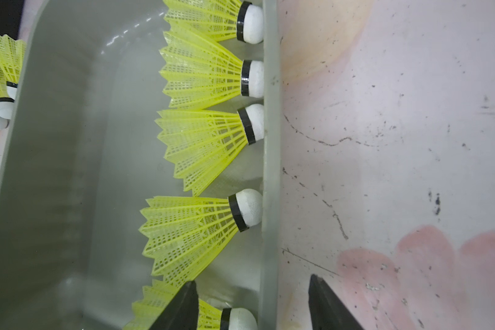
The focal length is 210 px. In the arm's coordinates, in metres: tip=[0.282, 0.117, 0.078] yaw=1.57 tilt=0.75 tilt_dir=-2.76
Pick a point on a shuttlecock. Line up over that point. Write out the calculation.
Shuttlecock: pixel (224, 17)
Going straight down, the gripper lands at: (255, 289)
Offset right in the picture ≈ -0.033 m
Offset up in the picture ≈ 0.177 m
Picture right, in the arm's axes = (cos(yaw), sin(yaw)) = (cos(1.57), sin(1.57)) = (0.001, 1.000)
Picture up, in the arm's axes = (-sin(yaw), cos(yaw)) = (-1.000, 0.001)
Move = offset right * picture right + offset up * picture up = -0.033 * (0.001, 1.000) + 0.177 * (-1.000, 0.001) = (-0.177, -0.033) m
Target = tip + move = (0.282, 0.117) + (-0.177, -0.033) = (0.105, 0.084) m
Distance to move = sqrt((-0.177)^2 + (-0.033)^2) = 0.180 m
Lined up before the move (within 0.02 m)? 0.180 >= 0.02, so no
